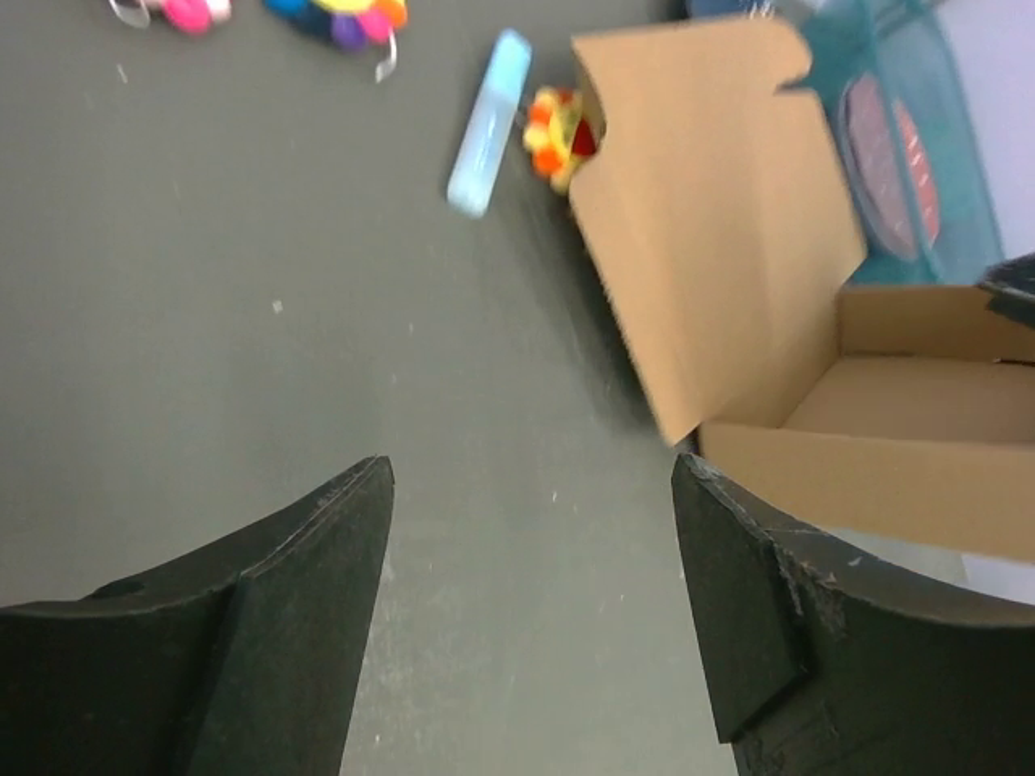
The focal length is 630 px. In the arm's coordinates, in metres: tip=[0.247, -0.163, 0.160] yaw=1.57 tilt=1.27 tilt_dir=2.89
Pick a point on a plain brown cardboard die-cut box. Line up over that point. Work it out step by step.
Plain brown cardboard die-cut box: at (867, 408)
Where the gripper would land: (310, 520)
Gap right in the image ≈ 0.401 m
Gap up in the image ≈ 0.106 m
Image right, in the arm's axes = (cos(yaw), sin(yaw)) = (cos(1.57), sin(1.57)) = (0.001, 1.000)
Image up, in the arm's axes = (-sin(yaw), cos(yaw)) = (-1.000, 0.001)
Move = gap right × image right + gap up × image up = 0.401 × (0.001, 1.000) + 0.106 × (-1.000, 0.001) = (-0.106, 0.401) m
New position = tip + move = (0.247, -0.163) + (-0.106, 0.401) = (0.141, 0.238) m
Length of the move = √((-0.106)² + 0.401²) = 0.415 m
Lined up before moving (within 0.02 m)? 0.415 ≥ 0.02, so no
